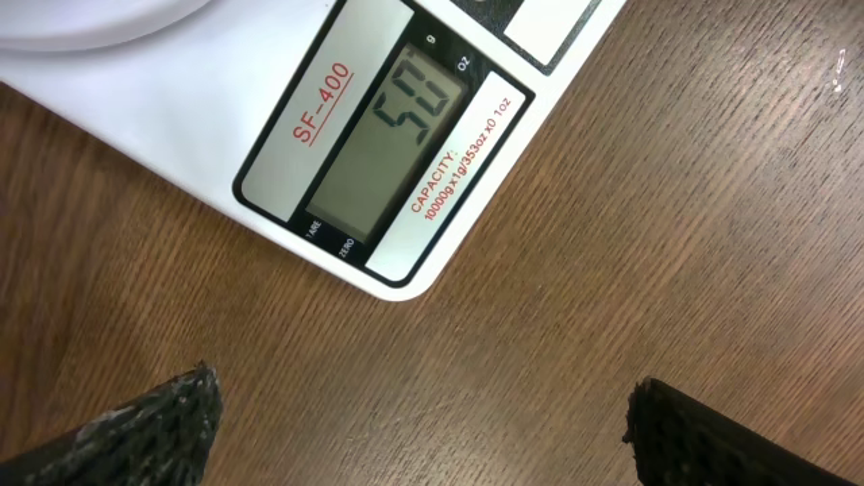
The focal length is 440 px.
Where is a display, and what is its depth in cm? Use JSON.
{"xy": [415, 100], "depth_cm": 11.7}
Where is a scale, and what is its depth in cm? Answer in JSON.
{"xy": [340, 115], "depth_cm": 11.5}
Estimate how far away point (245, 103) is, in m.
0.111
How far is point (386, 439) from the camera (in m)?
0.160
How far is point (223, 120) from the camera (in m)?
0.112
